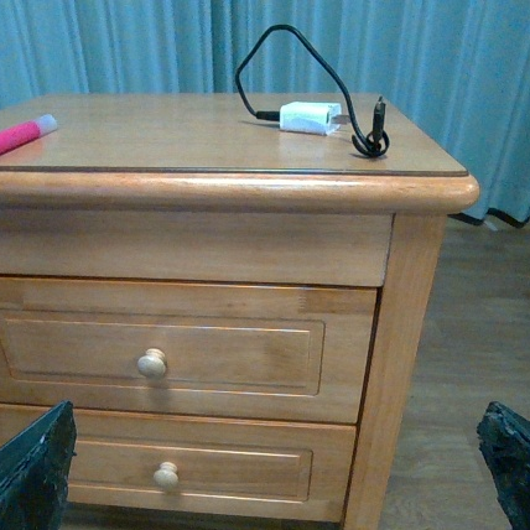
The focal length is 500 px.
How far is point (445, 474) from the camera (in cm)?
70.1
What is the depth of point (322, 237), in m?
0.36
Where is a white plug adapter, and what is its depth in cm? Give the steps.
Location: (311, 118)
Opposite edges: (313, 102), (313, 133)
Size in the image = 133 - 102 = 31 px
Actual size ~ 2.7 cm
Depth = focal length * actual size / size in the image = 500 * 2.7 / 31 = 43.5 cm
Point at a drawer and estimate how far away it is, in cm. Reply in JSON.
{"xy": [160, 351], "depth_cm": 43.0}
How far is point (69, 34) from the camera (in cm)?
125.6
